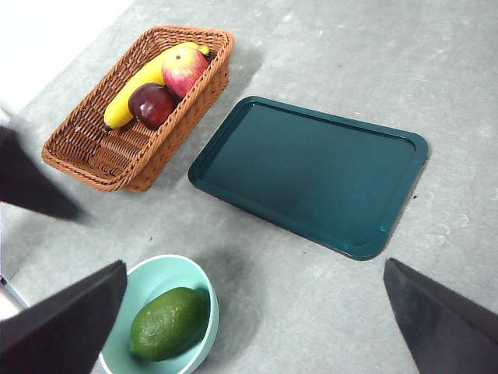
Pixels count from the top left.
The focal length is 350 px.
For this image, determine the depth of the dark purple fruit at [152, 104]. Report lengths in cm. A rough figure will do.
Approximately 49 centimeters.
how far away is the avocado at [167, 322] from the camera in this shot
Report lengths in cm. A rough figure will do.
Its depth is about 33 centimeters.
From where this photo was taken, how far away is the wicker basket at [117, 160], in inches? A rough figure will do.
Close to 21 inches.
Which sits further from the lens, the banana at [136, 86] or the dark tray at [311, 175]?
Looks like the banana.
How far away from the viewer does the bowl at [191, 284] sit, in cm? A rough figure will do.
The depth is 38 centimeters.
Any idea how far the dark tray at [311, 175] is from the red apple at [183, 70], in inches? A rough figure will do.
It's about 9 inches.
